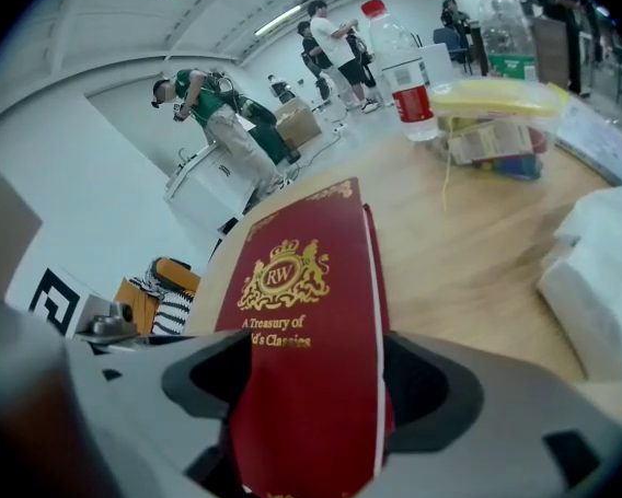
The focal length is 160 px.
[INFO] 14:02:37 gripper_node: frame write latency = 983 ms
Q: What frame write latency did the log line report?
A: 983 ms
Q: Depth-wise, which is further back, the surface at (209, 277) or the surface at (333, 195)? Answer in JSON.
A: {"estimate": "surface at (209, 277)"}
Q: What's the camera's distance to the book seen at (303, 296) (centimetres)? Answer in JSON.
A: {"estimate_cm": 10.5}
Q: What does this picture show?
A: A gripper is holding a dark red book with gold lettering beside a wooden table, with several people in the room behind.
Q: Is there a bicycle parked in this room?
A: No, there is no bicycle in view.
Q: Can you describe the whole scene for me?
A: A wide-angle, tilted view shows gripper jaws around a red book with a gold crest, next to a light wooden table. On the table are plastic bottles, a clear container with a yellow top and something white at the right edge. Behind it is a bright white room where several people are standing, including one in a green top and a cap.
